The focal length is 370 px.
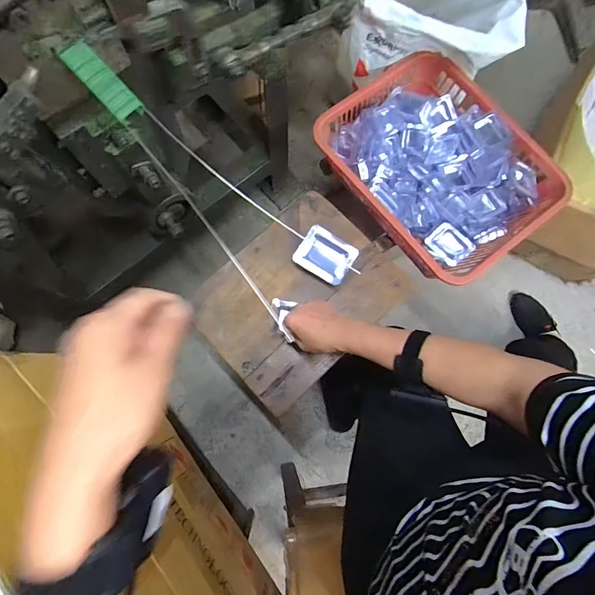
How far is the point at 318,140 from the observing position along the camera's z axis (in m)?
0.825

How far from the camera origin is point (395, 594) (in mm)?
302

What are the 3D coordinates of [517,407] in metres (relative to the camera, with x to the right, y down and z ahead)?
(0.233, 0.116, 0.388)

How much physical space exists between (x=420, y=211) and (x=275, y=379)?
0.568m

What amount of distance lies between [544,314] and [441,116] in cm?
70.9

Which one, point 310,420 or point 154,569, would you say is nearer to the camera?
point 154,569

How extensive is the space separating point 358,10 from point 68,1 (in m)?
0.594

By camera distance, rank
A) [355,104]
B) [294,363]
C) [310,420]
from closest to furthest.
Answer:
1. [294,363]
2. [355,104]
3. [310,420]

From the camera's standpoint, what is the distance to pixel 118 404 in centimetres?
20.2

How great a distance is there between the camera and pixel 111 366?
0.205 metres

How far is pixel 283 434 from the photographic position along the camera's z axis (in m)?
1.009

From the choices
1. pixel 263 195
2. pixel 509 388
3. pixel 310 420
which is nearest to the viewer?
pixel 509 388

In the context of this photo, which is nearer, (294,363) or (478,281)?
(294,363)

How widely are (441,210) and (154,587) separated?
2.843ft

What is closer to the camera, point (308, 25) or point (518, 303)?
point (308, 25)

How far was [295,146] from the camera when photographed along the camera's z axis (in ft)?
4.192

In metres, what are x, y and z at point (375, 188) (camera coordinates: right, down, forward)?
(0.187, -0.262, 0.882)

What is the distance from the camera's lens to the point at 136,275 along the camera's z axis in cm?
115.0

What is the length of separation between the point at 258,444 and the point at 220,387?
187mm

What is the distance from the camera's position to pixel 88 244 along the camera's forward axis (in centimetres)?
114.2

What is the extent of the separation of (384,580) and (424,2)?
1250 millimetres

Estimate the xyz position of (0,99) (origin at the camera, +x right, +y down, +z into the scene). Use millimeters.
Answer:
(-356, -237, 440)

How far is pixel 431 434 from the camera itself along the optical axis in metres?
0.515
